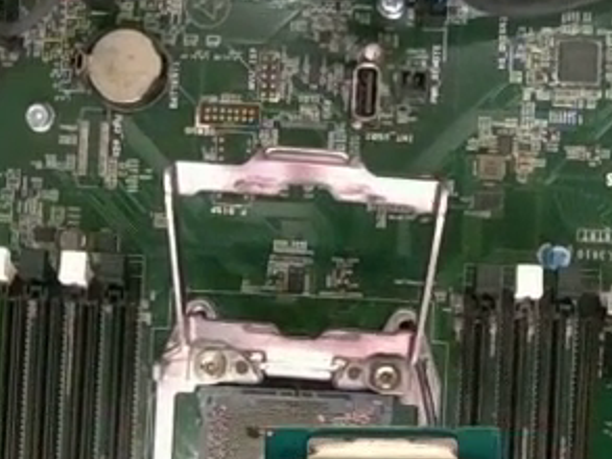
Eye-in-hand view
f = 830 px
Need depth of the cover seen at x=303, y=178 from the camera. (in cm) Answer: 22.4
Need depth of the spot at x=443, y=122 from the camera. (in cm) Answer: 22.4
Need depth of the spot at x=266, y=249 from the camera. (in cm) Answer: 22.5
Need depth of the green board seen at x=500, y=213 from the camera. (in cm) Answer: 22.3
